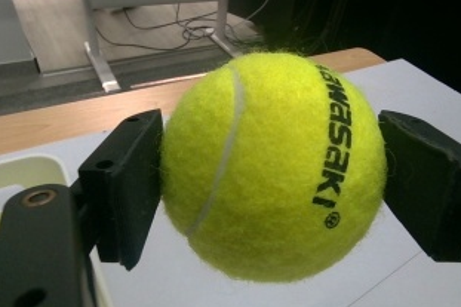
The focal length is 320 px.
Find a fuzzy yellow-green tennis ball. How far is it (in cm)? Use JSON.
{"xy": [273, 163], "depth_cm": 6.5}
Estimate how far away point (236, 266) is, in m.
0.076
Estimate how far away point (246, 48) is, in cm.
214.3
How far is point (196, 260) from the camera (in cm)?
28.0
